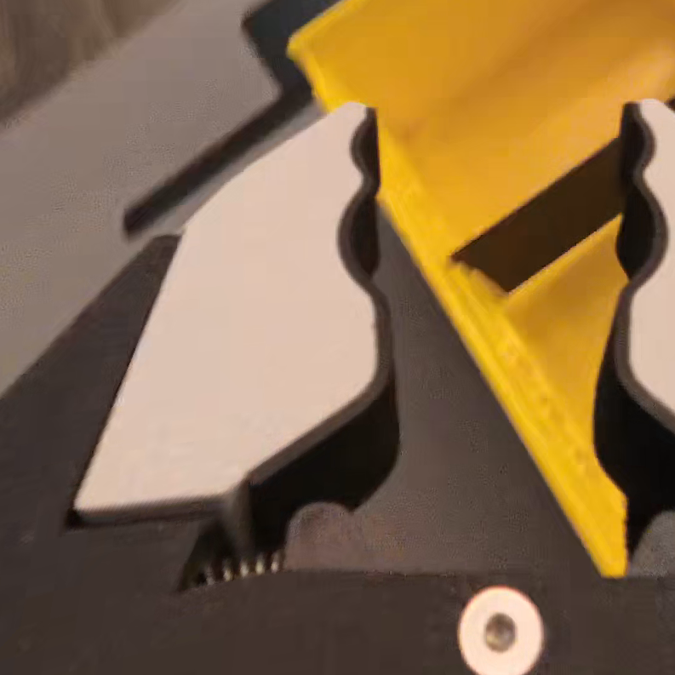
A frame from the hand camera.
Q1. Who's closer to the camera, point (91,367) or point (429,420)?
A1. Point (91,367).

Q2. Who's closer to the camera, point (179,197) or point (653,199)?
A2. Point (653,199).

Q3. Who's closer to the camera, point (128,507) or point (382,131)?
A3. Point (128,507).

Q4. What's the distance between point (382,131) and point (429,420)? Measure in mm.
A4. approx 164 mm

